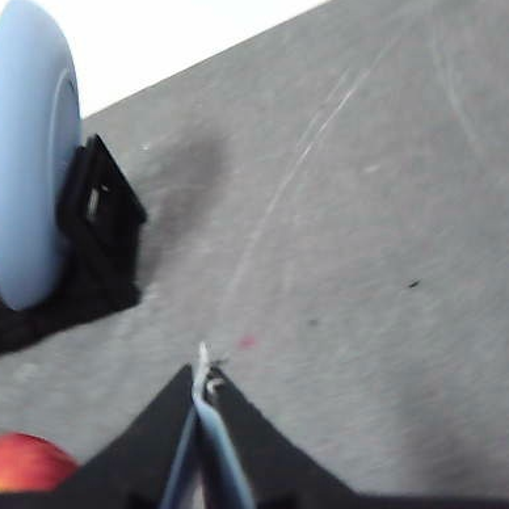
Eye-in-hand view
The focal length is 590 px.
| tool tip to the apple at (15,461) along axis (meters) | 0.07 |
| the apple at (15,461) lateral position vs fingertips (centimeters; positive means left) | 7 |
